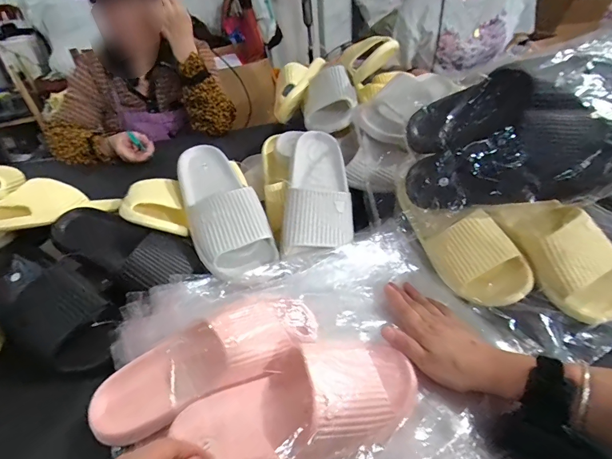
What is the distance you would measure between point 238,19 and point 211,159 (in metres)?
2.388

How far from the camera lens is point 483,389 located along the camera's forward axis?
381 mm

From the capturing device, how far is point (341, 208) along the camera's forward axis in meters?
0.542

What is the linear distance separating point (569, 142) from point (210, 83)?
0.795 meters

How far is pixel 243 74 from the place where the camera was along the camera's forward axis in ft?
7.328

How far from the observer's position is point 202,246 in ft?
1.739

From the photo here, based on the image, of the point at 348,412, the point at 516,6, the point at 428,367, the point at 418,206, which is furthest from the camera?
the point at 516,6

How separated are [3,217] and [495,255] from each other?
70.3 centimetres

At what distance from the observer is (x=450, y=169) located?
513 millimetres

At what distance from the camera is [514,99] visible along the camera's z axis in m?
0.508

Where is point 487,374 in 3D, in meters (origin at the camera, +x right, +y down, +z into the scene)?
(0.187, 0.149, 0.380)

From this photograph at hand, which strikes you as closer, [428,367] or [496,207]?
[428,367]

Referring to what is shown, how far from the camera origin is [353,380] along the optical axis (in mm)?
372

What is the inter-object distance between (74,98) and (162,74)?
247 millimetres

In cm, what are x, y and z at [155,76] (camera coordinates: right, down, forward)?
(-41.9, -42.6, 102.4)

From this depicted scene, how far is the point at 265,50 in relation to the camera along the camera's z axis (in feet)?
8.661

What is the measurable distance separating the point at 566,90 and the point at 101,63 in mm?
1078

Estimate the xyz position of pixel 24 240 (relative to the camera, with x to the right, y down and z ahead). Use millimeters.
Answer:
(-442, 18, 579)

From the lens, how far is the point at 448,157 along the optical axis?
0.515 metres

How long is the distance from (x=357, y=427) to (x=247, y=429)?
110mm

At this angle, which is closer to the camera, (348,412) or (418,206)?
(348,412)

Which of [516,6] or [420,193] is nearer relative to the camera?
[420,193]

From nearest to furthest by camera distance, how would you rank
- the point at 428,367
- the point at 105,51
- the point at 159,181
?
the point at 428,367
the point at 159,181
the point at 105,51
